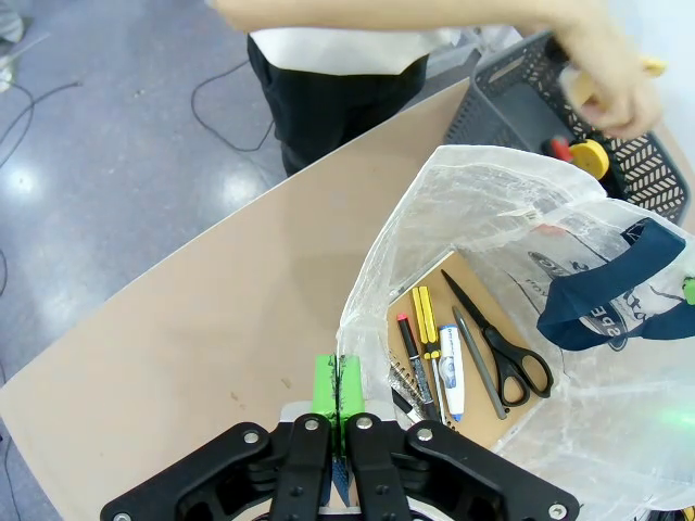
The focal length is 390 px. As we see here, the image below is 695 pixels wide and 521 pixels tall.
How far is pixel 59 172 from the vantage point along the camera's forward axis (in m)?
1.268

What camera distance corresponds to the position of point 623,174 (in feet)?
1.413

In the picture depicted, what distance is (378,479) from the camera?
81 mm

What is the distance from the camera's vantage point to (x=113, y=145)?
1.304m

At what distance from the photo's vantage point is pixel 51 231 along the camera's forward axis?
4.036 ft

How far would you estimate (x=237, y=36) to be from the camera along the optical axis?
1433 millimetres

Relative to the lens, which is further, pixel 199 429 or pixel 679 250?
pixel 199 429

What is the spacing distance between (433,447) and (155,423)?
388mm

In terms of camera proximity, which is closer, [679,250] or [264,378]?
[679,250]

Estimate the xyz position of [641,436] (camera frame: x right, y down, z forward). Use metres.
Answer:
(0.273, 0.152, 0.258)

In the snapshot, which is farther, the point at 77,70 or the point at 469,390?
the point at 77,70

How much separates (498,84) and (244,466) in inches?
20.29

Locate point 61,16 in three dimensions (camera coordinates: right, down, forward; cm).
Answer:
(-148.7, -134.6, 139.2)

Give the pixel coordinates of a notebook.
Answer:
(471,424)

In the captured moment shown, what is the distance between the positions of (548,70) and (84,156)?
61.50 inches

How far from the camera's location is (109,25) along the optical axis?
1399 millimetres

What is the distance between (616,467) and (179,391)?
443 millimetres

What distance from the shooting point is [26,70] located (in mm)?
1327
